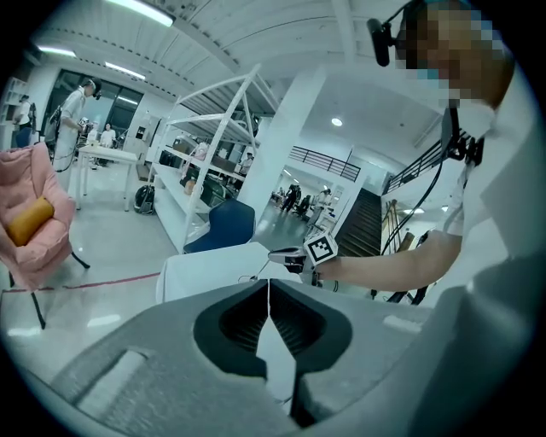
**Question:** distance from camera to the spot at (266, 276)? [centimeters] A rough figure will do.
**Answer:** 65 cm

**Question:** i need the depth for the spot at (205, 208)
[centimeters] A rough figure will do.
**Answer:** 121 cm

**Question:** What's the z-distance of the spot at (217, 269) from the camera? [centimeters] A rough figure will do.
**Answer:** 54 cm

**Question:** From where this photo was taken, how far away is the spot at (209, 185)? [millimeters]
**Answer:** 1318 mm

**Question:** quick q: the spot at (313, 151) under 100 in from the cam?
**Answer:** no

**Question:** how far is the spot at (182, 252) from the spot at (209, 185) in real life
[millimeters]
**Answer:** 750 mm

